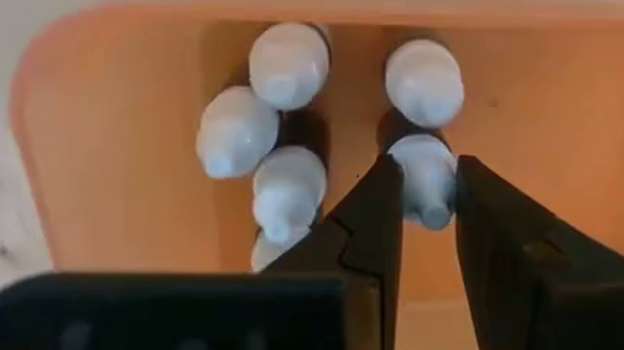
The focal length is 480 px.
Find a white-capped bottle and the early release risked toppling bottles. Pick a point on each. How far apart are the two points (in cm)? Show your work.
White-capped bottle: pixel (425, 175), depth: about 10.4 cm
Early release risked toppling bottles: pixel (265, 120), depth: about 10.6 cm
Gap across the image: about 3.7 cm
Depth gap = 10.6 - 10.4 = 0.2 cm
Straight-line distance = sqrt(gap across the image^2 + depth gap^2) = sqrt(3.7^2 + 0.2^2) = 3.7 cm
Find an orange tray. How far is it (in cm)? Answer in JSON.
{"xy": [106, 142], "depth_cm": 14.2}
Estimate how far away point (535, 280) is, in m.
0.061
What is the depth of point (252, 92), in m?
0.109
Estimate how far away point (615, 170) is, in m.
0.162
